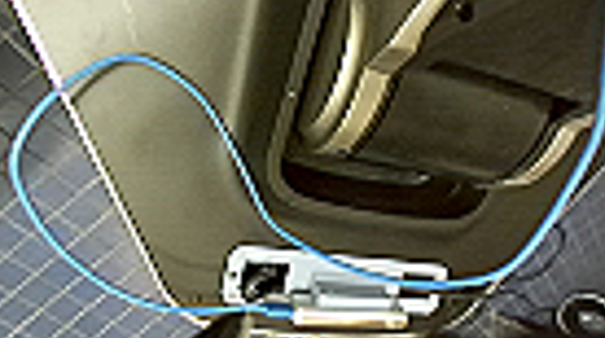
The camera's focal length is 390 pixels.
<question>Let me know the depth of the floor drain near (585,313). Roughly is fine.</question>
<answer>approximately 99 cm</answer>
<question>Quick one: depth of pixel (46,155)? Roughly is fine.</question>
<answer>approximately 56 cm</answer>
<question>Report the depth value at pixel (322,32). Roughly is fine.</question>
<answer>approximately 26 cm</answer>
